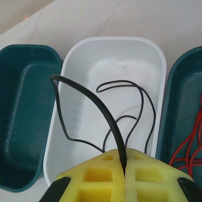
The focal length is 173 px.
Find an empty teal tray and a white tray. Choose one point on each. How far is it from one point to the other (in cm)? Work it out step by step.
Empty teal tray: at (8, 114), depth ≈ 36.2 cm
White tray: at (114, 40), depth ≈ 26.0 cm
Difference in the image plane ≈ 25.8 cm
Depth difference = 36.2 − 26.0 = 10.2 cm
Distance = √(difference in the image plane² + depth difference²) = √(25.8² + 10.2²) = 27.7 cm
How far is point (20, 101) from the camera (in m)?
0.371
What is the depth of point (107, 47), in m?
0.283
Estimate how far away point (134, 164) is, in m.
0.074
